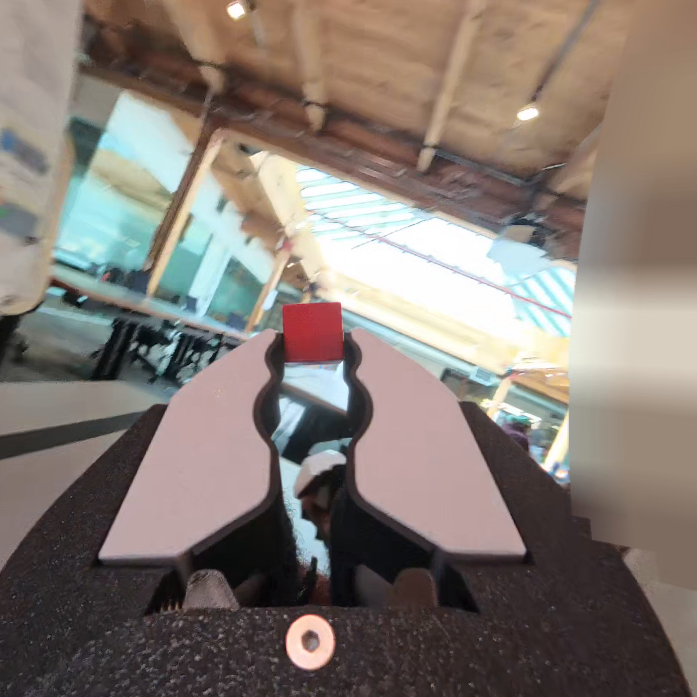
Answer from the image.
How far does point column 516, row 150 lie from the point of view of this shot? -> About 3.90 m
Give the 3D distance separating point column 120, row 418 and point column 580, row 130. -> About 3.98 m
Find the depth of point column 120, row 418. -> About 0.68 m
